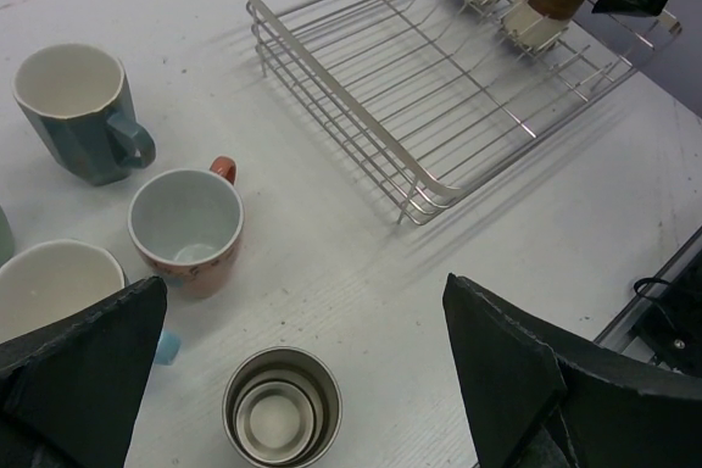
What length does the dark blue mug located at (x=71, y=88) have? 120 millimetres.
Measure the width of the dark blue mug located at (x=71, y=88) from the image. 77 millimetres.
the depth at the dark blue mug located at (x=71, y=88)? 389 millimetres.
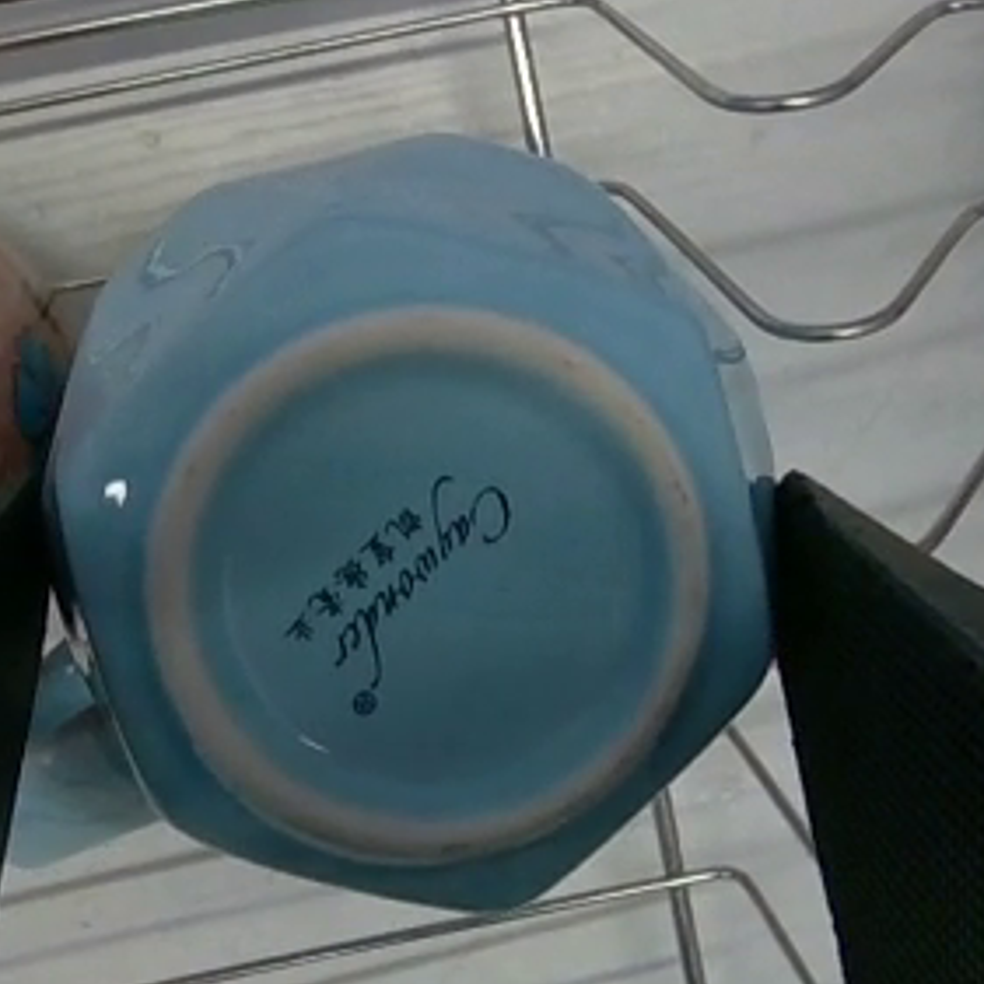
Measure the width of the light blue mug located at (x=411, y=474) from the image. 62 millimetres.
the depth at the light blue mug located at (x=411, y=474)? 115 millimetres.
